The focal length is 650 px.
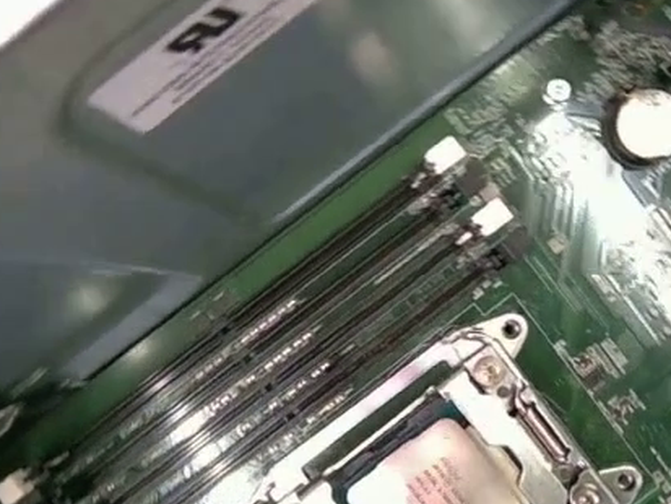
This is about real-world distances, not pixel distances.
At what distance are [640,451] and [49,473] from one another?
0.170m

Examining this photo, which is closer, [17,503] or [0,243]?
[0,243]

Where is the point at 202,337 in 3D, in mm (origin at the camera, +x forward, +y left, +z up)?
(190, 39, -25)

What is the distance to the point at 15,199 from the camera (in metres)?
0.086

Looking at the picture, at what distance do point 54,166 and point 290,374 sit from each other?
0.114m

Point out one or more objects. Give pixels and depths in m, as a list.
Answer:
- cpu [441,501]: 0.173 m

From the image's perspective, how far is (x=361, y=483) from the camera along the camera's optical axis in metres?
0.176

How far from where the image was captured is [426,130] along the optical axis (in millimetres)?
189

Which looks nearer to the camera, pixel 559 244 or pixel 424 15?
pixel 424 15

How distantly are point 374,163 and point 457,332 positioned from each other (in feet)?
0.177

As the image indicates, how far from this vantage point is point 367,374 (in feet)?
0.605

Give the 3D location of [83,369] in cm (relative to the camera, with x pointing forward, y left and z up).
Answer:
(19.3, 7.4, -3.5)

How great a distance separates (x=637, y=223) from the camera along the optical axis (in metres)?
0.182

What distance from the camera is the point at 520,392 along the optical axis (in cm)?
17.6

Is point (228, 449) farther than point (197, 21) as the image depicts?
Yes

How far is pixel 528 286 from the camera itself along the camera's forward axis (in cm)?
18.3

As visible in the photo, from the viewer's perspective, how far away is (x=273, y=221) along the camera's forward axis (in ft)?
0.599

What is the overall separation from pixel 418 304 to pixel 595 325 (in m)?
0.052
